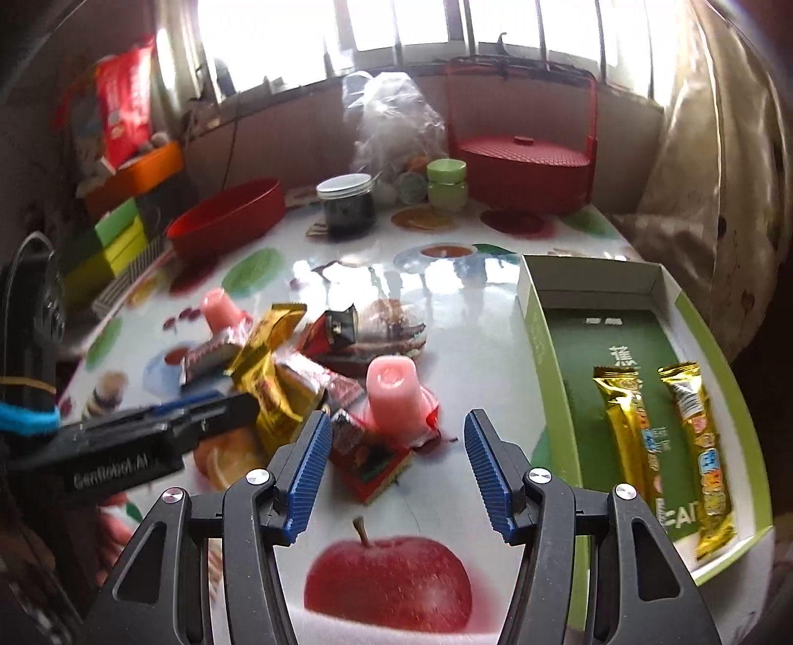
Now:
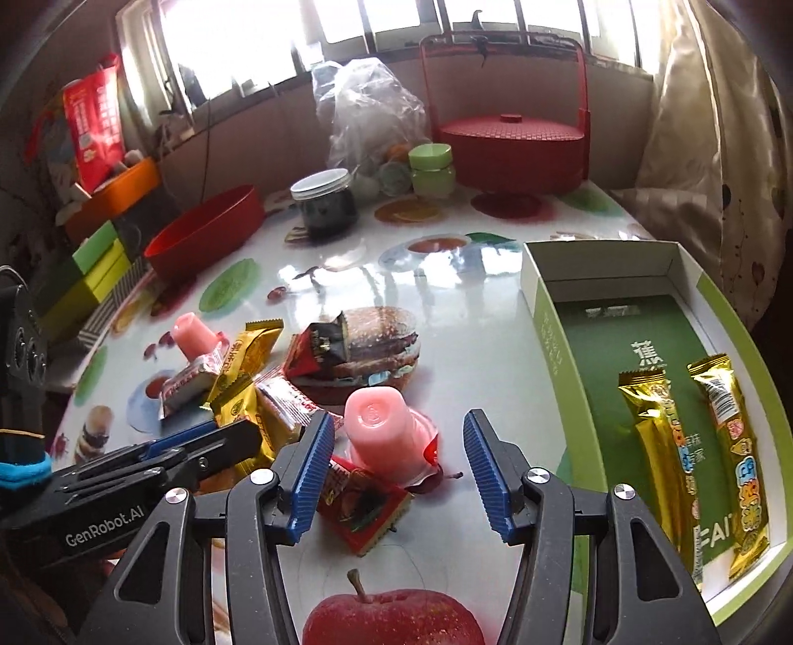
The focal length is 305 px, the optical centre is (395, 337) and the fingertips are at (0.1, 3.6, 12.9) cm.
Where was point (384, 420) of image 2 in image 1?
[399, 382]
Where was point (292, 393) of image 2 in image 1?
[313, 365]
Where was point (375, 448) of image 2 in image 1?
[389, 406]
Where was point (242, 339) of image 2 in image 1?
[268, 317]
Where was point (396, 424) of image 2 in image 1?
[407, 389]
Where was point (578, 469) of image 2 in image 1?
[555, 447]
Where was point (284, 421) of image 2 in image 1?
[306, 387]
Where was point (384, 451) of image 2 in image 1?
[395, 411]
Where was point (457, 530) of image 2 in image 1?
[450, 487]
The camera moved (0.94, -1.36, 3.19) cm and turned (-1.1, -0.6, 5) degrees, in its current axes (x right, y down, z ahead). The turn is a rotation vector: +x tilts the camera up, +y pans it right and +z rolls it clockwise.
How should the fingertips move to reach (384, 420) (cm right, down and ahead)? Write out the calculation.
In image 1: (399, 382)
Lens distortion: small
Without the rotation = (399, 382) rotated by (1.1, 0.6, -5) degrees = (406, 375)
Shift in y = 375 - 420 = -45 px
Pixels from centre = 375 - 337 = 38 px
Depth = (focal length * move down - pixels from centre * move ahead) / shift = (305 * (-1.36) - 38 * 3.19) / (-45) = (-414.8 - 121.22) / (-45) = -536.02 / (-45) = 11.9 cm
Right of the camera = (x - centre x) * depth / focal length = (384 - 395) * 11.9 / 305 = -0.4 cm
Down from the camera = (y - centre y) * depth / focal length = (420 - 337) * 11.9 / 305 = 3.2 cm
Offset = (right, down, depth) - fingertips = (-0.4, 3.2, 11.9) - (0.1, 3.6, 12.9) = (-0.5, -0.4, -1.0) cm
If I closed now, would that point be between the fingertips? yes
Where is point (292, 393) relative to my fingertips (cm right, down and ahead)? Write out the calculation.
In image 1: (313, 365)
Lens distortion: too large to triangulate
Depth by eye ~ 16.2 cm
Right of the camera ~ -5.8 cm
Down from the camera ~ 3.2 cm
Offset = (right, down, depth) - fingertips = (-5.8, 3.2, 16.2) - (0.1, 3.6, 12.9) = (-5.9, -0.4, 3.3) cm
If I closed now, would that point be between the fingertips? no
